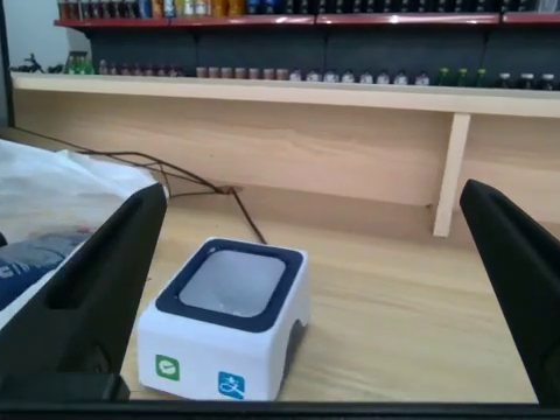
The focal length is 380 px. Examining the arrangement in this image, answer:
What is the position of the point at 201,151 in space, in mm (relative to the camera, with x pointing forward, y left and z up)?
(678, 139, 104)

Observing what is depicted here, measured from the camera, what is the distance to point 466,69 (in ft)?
5.429

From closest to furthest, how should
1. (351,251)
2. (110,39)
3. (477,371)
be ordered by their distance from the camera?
(477,371)
(351,251)
(110,39)

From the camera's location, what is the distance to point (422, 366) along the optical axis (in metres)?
0.289

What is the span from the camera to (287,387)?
0.270m

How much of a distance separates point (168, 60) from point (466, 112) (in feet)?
6.593

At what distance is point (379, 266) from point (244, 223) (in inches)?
7.79

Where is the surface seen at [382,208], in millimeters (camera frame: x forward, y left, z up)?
(571, -155, 2)

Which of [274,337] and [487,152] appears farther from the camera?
[487,152]

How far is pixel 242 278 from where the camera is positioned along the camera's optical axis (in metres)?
0.288

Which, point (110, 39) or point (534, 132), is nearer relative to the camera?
point (534, 132)

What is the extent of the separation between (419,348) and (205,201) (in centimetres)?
39.4

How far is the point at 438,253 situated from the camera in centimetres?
44.6

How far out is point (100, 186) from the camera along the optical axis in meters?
0.463

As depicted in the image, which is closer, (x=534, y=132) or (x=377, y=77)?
(x=534, y=132)

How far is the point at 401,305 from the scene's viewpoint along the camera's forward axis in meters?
0.357

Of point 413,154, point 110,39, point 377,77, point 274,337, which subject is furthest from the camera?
point 110,39

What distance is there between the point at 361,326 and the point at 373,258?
12.0 cm

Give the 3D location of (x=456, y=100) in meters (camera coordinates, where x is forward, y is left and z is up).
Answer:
(0.430, -0.204, 0.125)

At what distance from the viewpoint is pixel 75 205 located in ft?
1.599

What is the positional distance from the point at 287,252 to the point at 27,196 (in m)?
0.353

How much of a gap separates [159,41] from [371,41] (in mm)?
1139

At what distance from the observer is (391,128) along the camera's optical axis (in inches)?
21.91
